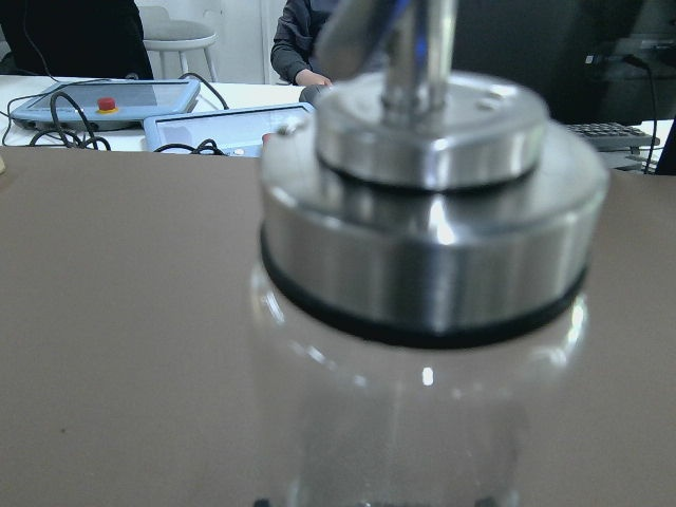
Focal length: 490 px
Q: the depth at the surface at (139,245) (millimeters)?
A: 369 millimeters
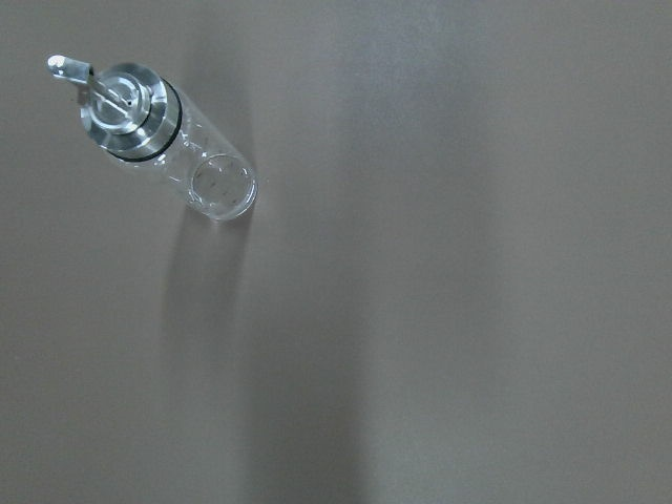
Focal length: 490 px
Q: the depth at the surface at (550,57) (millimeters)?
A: 415 millimeters
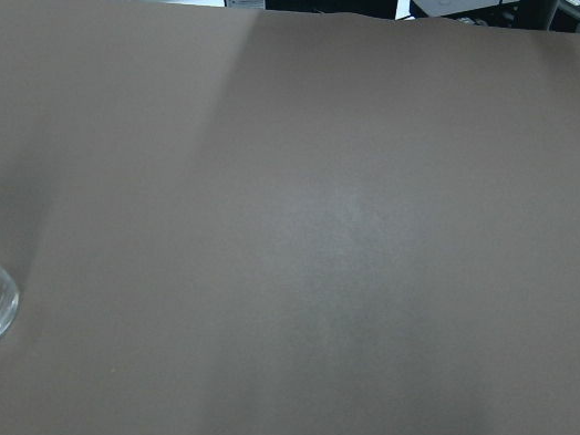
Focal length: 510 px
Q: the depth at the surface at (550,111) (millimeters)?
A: 457 millimeters
